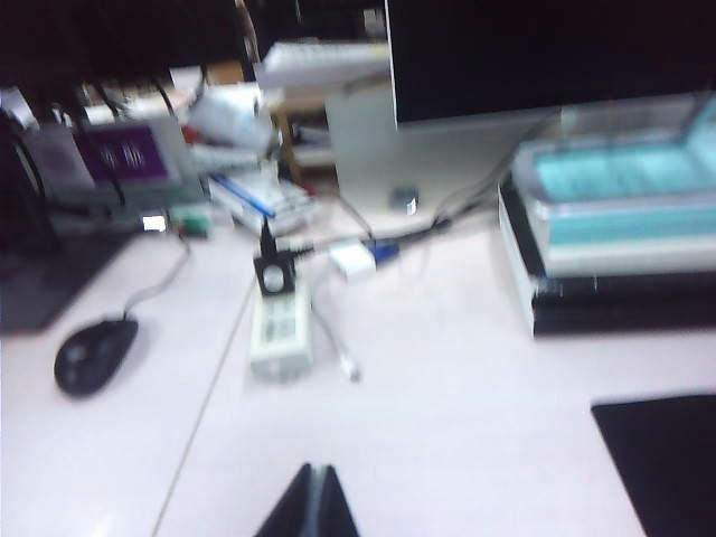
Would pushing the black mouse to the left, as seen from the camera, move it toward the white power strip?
No
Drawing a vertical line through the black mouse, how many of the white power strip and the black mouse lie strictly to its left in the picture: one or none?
None
